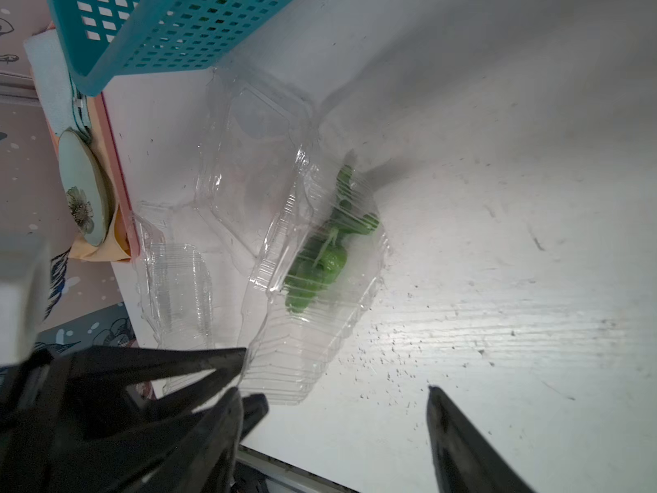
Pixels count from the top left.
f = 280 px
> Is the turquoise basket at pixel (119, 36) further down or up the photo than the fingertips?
up
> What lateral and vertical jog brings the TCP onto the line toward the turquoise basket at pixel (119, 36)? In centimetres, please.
left 15 cm and up 12 cm
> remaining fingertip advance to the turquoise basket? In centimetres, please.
about 16 cm
